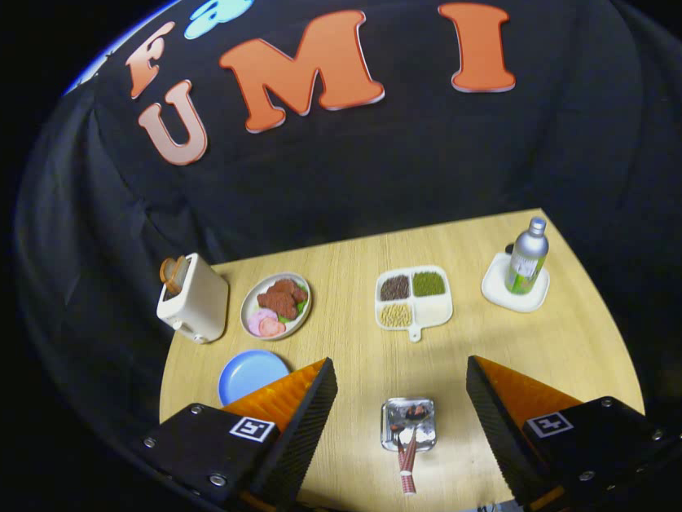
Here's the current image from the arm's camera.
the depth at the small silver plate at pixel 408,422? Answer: 306 mm
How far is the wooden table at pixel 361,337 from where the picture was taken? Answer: 510 mm
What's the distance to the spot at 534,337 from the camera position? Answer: 364 mm
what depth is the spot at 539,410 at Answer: 63 mm
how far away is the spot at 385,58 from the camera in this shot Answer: 386 mm
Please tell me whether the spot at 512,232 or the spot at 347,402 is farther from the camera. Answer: The spot at 512,232
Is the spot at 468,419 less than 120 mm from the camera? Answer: No
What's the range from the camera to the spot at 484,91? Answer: 396 mm
